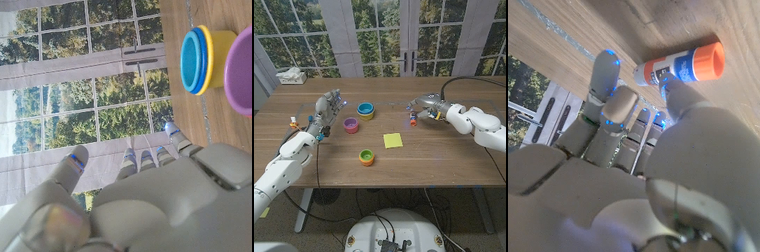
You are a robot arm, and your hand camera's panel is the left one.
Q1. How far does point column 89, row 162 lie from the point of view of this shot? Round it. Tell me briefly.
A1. Approximately 0.58m.

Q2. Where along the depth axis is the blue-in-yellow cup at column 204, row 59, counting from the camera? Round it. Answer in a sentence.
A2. I'd say 0.19m.

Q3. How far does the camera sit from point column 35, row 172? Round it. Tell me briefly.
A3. Somewhere near 0.58m.

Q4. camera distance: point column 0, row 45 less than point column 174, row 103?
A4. no

